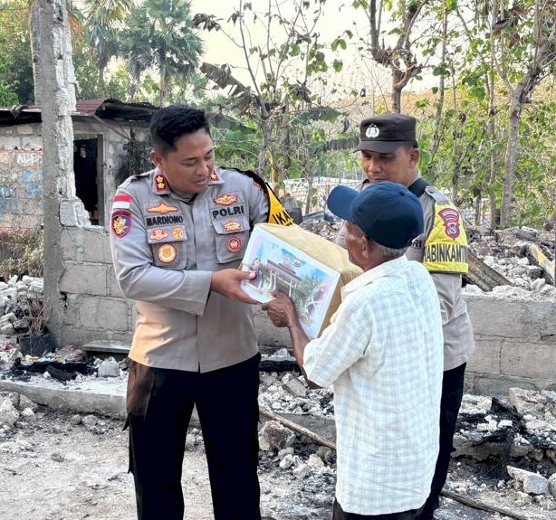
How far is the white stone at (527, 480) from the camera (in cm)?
379.5
